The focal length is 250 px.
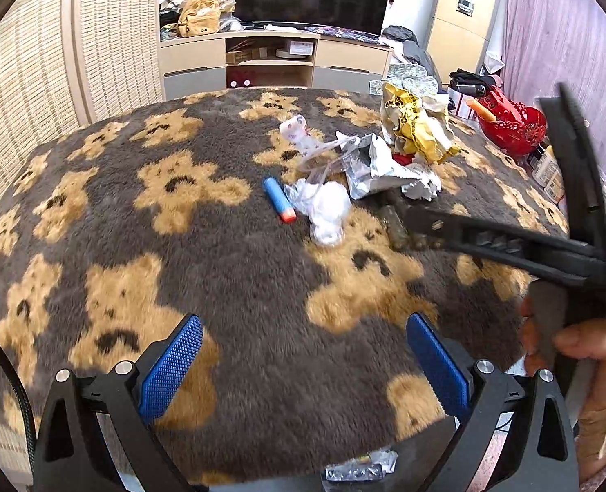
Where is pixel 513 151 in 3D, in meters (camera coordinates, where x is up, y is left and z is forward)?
(0.240, -0.535, 0.439)

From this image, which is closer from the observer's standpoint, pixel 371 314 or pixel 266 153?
pixel 371 314

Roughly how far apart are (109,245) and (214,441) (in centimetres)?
17.5

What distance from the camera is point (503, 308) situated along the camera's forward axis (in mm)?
172

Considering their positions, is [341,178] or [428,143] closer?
[428,143]

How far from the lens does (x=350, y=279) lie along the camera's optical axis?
0.179 metres

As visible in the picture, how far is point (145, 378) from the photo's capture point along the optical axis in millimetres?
62

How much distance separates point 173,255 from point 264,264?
72 millimetres

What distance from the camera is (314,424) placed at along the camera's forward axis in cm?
11.7

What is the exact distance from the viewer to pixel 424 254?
0.202 m

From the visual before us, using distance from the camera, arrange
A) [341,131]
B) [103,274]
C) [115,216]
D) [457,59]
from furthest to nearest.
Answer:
[457,59] > [341,131] > [115,216] > [103,274]

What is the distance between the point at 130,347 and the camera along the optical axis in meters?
0.127

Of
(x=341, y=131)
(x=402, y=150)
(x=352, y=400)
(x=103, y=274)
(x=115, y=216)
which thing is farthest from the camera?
(x=341, y=131)

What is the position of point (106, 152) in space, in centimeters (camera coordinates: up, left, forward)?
(13.3, 28.4, 26.0)

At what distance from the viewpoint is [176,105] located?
356mm

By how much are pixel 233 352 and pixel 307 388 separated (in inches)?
1.93

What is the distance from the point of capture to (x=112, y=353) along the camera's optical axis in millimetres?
121

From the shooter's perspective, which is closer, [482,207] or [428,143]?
[428,143]

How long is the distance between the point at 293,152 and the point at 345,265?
6.17 inches

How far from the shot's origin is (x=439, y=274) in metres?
0.190

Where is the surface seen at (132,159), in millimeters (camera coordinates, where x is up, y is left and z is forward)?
(108, 214, 249)

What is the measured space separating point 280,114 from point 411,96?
19.6 cm

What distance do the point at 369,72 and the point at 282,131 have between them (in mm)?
1534
